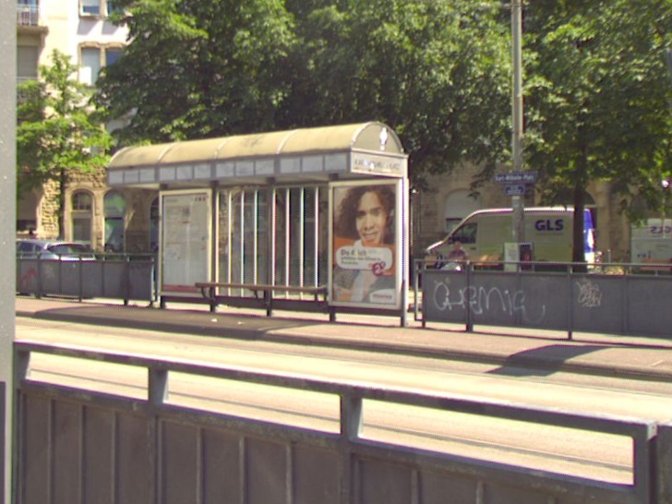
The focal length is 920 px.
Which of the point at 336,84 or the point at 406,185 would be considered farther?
the point at 336,84

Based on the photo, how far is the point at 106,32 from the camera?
4470cm

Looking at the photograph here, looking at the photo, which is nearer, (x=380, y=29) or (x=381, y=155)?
(x=381, y=155)

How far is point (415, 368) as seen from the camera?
10505mm

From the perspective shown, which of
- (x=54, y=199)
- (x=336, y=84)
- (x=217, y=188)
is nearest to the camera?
(x=217, y=188)

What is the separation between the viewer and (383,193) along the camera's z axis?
13.7 meters

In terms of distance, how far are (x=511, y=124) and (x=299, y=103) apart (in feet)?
20.6

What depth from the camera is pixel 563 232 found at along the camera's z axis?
31.6 meters

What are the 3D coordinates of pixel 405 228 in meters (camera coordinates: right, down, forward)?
(0.98, -0.35, 13.53)

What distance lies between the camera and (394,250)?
535 inches

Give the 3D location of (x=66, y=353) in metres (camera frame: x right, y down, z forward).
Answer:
(-3.47, 1.26, 11.57)

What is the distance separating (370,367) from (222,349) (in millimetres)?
2436

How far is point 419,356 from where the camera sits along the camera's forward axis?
11.2 m

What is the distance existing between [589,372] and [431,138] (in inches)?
657

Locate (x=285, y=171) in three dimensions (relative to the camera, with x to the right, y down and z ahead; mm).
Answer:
(-737, -1132, 13128)

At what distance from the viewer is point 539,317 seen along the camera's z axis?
12.4 metres

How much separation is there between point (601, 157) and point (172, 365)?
22698 millimetres

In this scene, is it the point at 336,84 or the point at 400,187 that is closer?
the point at 400,187

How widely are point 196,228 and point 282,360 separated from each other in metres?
5.60

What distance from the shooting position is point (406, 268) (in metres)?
13.5

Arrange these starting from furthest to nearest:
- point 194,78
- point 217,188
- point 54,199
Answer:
point 54,199 > point 194,78 > point 217,188

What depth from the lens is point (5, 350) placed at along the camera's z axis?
1181 cm

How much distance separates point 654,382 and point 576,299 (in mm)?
2638
